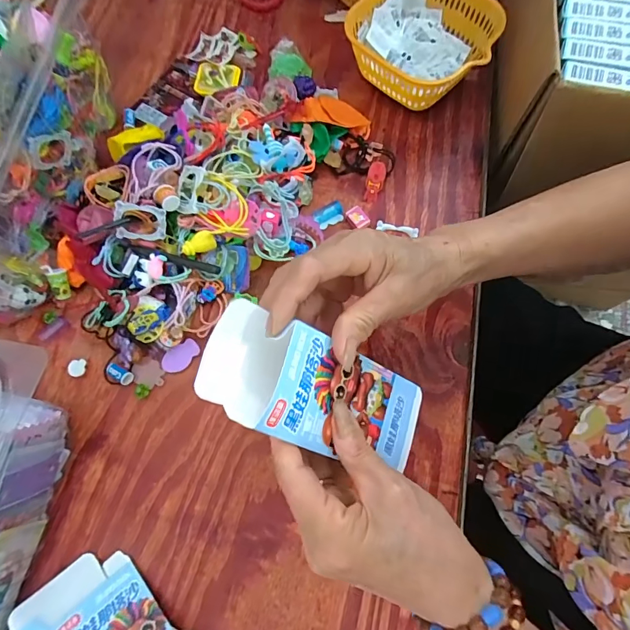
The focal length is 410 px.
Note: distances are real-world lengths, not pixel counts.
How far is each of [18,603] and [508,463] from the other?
0.408 m

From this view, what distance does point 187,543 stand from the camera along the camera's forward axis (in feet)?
1.092

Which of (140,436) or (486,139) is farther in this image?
(486,139)

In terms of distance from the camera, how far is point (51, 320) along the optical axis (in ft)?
1.289

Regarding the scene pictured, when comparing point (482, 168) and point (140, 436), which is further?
point (482, 168)

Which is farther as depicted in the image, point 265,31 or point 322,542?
point 265,31

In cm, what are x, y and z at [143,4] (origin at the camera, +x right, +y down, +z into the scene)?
(-21.5, -38.9, 51.6)

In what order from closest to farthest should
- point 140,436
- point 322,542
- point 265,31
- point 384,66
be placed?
point 322,542 < point 140,436 < point 384,66 < point 265,31

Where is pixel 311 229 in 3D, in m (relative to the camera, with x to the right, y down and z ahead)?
(-0.004, -0.082, 0.392)

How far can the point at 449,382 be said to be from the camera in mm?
362

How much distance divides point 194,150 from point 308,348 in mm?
271

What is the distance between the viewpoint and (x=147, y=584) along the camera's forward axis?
32.2 centimetres

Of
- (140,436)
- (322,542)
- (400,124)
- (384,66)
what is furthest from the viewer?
(400,124)

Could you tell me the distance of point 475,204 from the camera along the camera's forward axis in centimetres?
41.6

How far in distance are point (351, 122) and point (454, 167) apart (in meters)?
0.118

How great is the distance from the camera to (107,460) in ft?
1.166

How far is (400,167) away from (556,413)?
0.277 m

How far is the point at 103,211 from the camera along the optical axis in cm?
38.6

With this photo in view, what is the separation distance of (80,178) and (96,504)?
1.021 ft

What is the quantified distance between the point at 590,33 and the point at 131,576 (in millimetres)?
574

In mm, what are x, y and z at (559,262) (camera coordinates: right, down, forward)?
(185, -40, 312)

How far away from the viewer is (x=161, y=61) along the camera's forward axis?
1.604 ft

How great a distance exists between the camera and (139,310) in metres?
0.368
